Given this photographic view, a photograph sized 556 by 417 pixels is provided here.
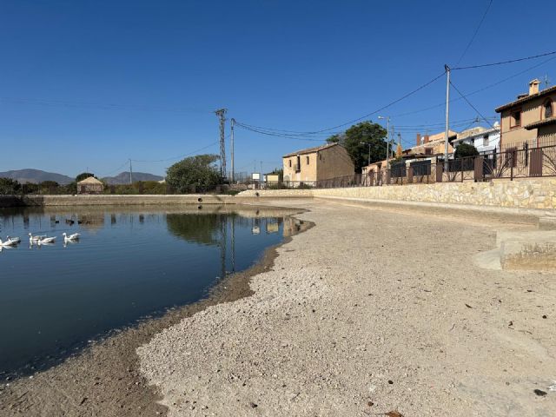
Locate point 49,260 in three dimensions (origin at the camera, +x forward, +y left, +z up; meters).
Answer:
(14.39, 8.94, -2.03)

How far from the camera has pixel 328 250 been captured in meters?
12.7

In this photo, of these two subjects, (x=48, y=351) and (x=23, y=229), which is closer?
(x=48, y=351)

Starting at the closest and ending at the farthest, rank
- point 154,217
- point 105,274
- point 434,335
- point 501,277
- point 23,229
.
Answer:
point 434,335 < point 501,277 < point 105,274 < point 23,229 < point 154,217

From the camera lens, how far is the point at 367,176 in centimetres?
3672

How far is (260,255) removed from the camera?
14.3 meters

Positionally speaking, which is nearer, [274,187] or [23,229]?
[23,229]

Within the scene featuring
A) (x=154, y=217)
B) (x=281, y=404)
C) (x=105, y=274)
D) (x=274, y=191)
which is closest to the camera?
(x=281, y=404)

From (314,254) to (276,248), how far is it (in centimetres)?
275

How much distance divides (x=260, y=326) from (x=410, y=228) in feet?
41.9

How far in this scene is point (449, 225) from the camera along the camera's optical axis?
55.6ft

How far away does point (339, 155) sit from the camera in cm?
6594

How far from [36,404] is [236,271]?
7523mm

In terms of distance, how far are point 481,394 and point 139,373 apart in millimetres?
4007

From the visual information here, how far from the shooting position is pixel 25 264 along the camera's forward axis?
1366cm

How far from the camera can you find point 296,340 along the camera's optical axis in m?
5.35

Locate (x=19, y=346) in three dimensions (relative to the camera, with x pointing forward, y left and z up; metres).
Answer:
(6.11, 4.30, -2.29)

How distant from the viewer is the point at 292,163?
7075 centimetres

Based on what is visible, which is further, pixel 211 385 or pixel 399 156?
pixel 399 156

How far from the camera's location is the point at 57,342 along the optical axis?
622cm

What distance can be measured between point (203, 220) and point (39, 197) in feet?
113

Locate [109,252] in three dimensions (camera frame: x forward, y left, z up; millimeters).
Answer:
(16094, 7369, -1923)

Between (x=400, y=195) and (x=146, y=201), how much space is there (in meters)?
39.5
